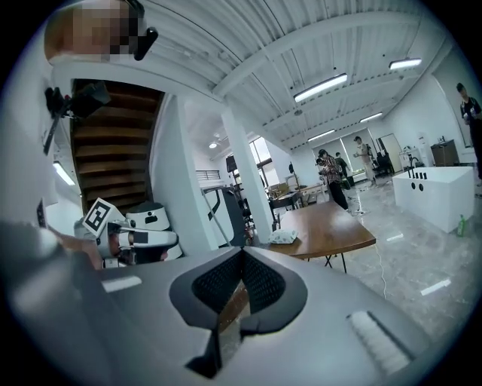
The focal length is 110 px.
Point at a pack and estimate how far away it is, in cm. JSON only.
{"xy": [284, 237], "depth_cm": 64.1}
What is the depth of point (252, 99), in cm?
194.2
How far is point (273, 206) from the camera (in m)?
2.10
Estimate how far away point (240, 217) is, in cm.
176.2
